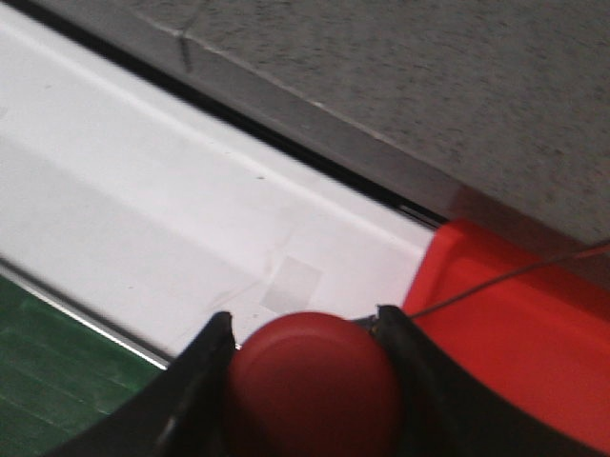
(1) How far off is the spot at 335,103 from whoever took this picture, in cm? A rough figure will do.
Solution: 27 centimeters
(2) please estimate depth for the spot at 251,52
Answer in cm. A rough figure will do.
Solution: 28 centimeters
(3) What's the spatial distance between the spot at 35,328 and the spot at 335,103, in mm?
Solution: 206 millimeters
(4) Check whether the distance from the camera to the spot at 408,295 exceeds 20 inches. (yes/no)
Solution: no
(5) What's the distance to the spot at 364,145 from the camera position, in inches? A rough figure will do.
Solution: 11 inches
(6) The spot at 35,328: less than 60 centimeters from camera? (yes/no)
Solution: yes
